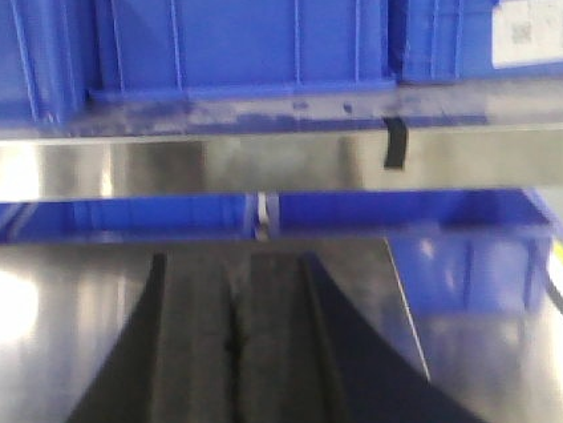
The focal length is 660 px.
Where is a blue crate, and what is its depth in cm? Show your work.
Position in the image: (219, 20)
Endpoints: (98, 27), (386, 9)
Size in pixels = sqrt((386 - 98)^2 + (27 - 9)^2) = 289 px
True size: about 32.9 cm
Depth = focal length * true size / size in pixels = 660 * 32.9 / 289 = 75.1 cm
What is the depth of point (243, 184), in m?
0.592
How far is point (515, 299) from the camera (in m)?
1.111
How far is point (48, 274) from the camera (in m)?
0.576
